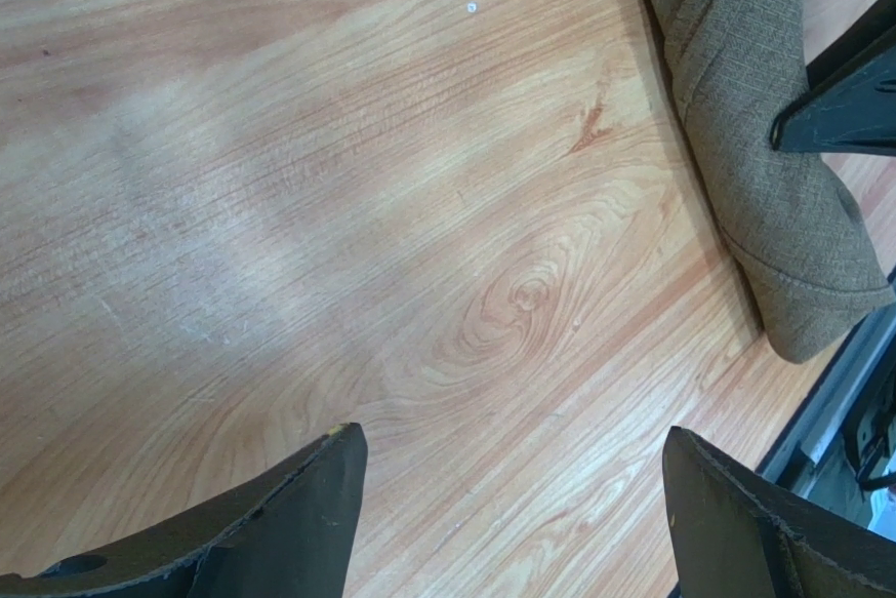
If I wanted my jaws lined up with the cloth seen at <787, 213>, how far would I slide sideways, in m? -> right 0.112 m
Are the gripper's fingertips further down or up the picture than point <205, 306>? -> down
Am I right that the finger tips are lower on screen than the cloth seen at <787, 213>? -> yes
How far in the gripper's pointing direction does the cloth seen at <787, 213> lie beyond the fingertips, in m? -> 0.142 m
